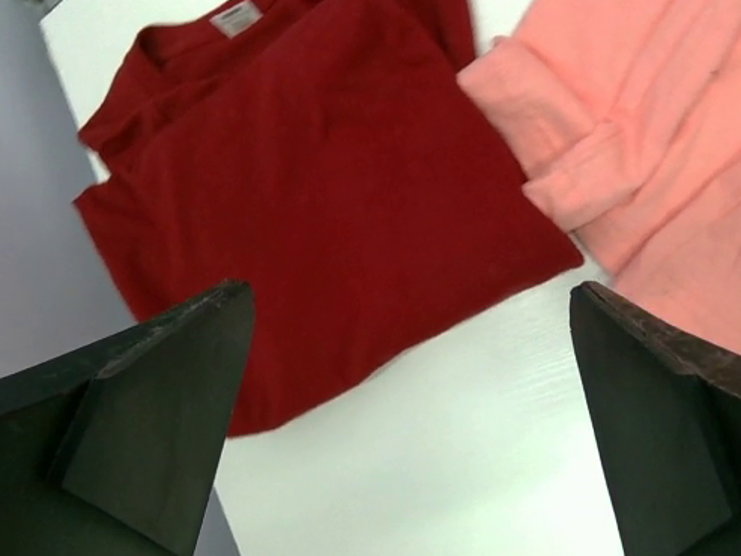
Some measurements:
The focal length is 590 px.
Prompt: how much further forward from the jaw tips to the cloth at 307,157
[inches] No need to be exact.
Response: 6 inches.

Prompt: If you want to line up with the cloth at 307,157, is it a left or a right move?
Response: My answer: left.

